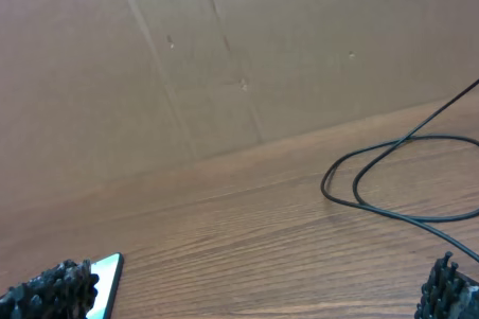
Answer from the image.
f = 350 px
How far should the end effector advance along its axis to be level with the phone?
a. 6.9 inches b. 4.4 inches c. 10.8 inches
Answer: c.
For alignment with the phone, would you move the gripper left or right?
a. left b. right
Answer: a.
